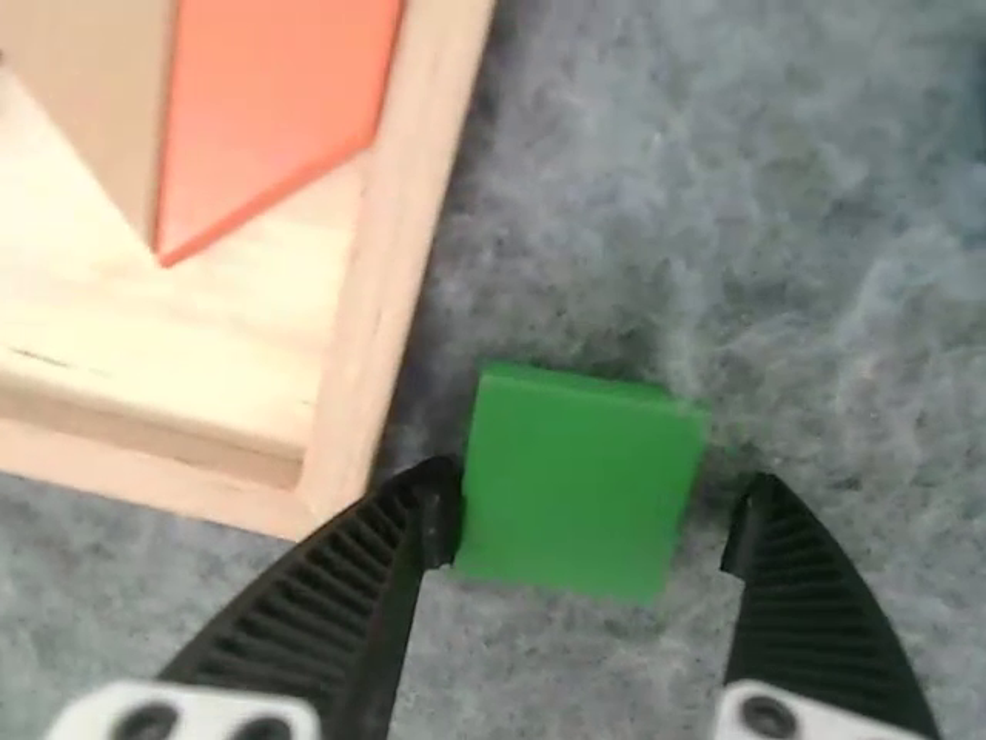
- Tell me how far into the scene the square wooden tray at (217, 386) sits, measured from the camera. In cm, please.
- 11.4cm
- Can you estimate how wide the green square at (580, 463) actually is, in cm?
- 3.4cm
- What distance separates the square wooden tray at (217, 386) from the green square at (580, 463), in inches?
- 2.3in
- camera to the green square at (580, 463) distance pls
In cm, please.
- 10.7cm
